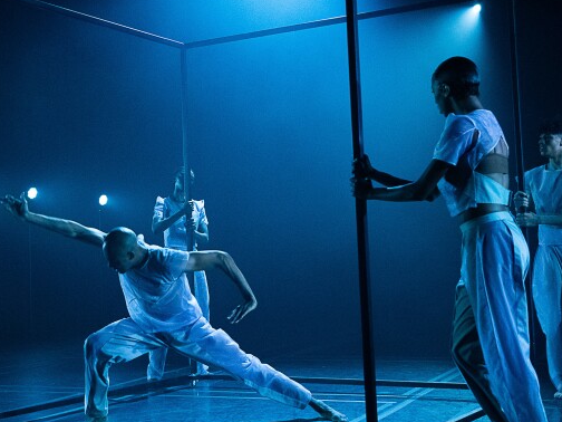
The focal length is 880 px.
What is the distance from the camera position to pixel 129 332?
504 centimetres

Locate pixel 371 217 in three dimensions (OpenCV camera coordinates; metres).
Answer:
(1.04, 0.07, 10.17)

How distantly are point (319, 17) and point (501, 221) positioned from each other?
23.4 ft

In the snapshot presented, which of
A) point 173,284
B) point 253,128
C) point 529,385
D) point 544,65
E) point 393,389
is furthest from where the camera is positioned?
point 253,128

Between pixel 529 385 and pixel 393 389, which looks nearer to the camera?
pixel 529 385

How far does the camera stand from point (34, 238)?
11.7m

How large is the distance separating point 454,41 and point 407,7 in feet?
8.93

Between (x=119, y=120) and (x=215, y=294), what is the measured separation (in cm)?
259

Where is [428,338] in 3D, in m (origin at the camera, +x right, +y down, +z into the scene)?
(1.60, 1.39, 9.77)

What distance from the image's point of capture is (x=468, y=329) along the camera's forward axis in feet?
12.5

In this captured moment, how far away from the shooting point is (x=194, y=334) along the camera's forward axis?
5.01m

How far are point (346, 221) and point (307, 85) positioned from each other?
1.68 meters

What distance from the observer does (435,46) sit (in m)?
9.05

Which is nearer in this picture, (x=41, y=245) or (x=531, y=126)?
(x=531, y=126)

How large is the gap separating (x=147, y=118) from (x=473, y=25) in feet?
15.1

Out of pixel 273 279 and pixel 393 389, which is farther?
pixel 273 279

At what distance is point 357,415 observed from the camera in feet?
17.5

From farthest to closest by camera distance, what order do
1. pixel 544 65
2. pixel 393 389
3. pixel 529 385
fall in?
1. pixel 544 65
2. pixel 393 389
3. pixel 529 385

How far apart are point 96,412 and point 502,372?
237 cm

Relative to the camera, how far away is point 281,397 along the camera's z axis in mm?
4804

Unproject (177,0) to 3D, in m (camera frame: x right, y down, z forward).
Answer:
(-1.10, -2.24, 9.21)

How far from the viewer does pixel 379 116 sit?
32.0ft

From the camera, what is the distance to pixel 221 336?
4.98 m
